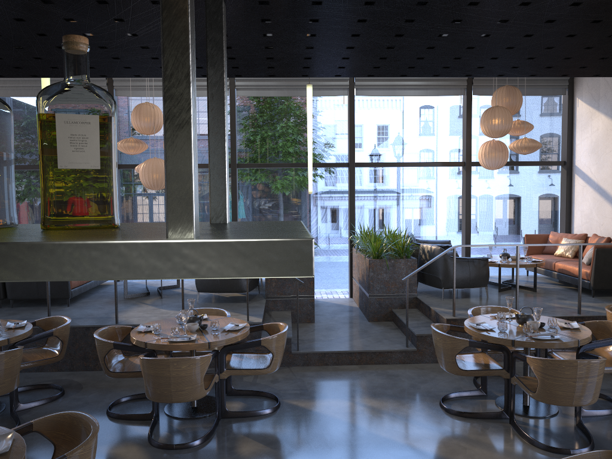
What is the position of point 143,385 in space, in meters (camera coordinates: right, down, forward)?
(-1.72, 1.66, 5.62)

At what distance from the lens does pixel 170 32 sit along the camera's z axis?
547 millimetres

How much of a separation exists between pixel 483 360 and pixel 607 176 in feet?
16.7

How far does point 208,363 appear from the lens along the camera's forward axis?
424 centimetres

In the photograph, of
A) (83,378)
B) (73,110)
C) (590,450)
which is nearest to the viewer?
(73,110)

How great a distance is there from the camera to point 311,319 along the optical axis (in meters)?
7.57

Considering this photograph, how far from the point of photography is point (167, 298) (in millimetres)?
7635

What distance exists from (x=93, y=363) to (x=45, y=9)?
5.90m

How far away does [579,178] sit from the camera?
9.21m

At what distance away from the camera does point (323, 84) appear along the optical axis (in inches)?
360

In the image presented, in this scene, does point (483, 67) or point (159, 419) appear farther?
point (159, 419)

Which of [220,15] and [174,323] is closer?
[220,15]

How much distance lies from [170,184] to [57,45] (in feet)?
2.46

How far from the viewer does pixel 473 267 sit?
288 inches

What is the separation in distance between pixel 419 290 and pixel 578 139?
4.09 meters

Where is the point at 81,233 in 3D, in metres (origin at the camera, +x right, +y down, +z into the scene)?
(-0.28, 0.00, 0.66)

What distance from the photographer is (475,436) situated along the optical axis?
4.36 metres

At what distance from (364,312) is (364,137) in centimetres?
1934

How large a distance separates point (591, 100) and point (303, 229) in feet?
31.7

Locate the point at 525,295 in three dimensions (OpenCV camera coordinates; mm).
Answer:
(3136, 946, 7589)

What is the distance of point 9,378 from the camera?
14.3 feet

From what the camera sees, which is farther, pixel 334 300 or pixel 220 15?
pixel 334 300

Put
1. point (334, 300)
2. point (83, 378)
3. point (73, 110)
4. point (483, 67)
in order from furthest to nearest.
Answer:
1. point (334, 300)
2. point (83, 378)
3. point (483, 67)
4. point (73, 110)
